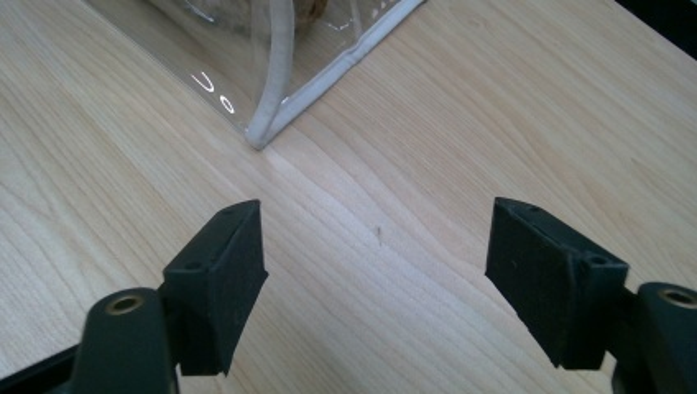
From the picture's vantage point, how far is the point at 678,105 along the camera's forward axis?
0.997ft

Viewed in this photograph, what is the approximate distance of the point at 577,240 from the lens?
7.3cm

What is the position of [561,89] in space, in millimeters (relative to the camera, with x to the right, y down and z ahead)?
(164, -83, 272)

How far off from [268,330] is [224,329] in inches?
3.50

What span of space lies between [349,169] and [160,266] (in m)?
0.102

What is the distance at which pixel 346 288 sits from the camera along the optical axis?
0.169m

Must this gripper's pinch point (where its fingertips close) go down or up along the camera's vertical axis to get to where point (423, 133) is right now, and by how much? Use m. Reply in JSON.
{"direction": "up", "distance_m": 0.045}

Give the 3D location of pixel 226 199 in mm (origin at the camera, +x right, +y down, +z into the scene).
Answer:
(-59, 1, 172)

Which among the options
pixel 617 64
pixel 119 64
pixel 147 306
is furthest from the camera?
pixel 617 64

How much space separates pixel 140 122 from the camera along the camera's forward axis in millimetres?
178

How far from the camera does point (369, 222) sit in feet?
0.610

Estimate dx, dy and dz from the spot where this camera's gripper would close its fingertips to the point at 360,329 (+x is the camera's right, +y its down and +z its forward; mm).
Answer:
(-3, 54, 51)

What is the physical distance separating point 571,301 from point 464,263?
0.124m

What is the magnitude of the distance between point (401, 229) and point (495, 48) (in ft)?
0.581

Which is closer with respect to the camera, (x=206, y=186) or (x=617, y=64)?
(x=206, y=186)

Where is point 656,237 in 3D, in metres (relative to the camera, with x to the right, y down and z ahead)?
(0.204, 0.027, 0.234)

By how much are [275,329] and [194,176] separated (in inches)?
3.22

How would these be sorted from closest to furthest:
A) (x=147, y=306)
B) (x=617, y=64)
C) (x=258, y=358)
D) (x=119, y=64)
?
(x=147, y=306) < (x=258, y=358) < (x=119, y=64) < (x=617, y=64)

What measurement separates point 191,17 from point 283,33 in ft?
0.382

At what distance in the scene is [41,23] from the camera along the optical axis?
0.188 meters

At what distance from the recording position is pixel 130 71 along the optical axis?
0.189 metres

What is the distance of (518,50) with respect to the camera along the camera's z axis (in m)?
0.280

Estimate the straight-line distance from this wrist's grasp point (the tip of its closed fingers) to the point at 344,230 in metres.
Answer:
0.070

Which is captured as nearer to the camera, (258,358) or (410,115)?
(258,358)

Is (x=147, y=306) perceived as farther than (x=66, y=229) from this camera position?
No

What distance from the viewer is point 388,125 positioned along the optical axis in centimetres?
21.5

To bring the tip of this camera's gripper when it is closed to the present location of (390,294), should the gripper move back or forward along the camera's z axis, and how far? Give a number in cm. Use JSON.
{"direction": "forward", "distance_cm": 6.1}
